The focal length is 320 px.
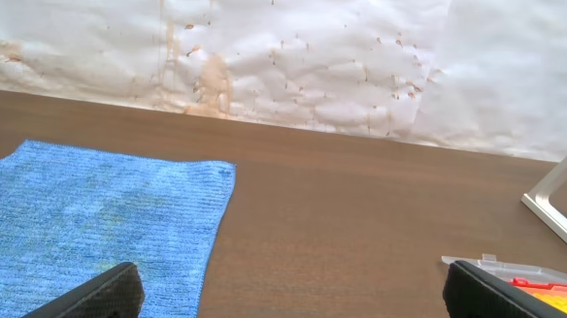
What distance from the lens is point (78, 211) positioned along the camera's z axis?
0.340m

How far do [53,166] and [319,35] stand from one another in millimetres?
449

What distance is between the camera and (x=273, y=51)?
0.567 meters

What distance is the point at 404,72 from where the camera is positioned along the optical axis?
578mm

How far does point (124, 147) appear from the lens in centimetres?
47.6

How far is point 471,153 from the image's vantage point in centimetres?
63.1

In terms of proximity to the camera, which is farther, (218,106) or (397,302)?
(218,106)

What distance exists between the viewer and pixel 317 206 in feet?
1.351

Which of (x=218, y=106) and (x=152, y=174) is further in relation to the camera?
(x=218, y=106)

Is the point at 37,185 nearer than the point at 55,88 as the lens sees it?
Yes

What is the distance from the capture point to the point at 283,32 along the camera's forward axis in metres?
0.553

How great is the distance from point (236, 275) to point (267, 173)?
0.194 m

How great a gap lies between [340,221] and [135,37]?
47.1 cm

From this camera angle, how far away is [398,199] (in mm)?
453

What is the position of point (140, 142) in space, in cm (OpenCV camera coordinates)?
(-22.5, -2.7, 49.7)

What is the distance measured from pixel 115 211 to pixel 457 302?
13.88 inches

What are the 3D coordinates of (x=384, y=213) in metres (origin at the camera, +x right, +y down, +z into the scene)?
(0.136, 0.073, 0.418)
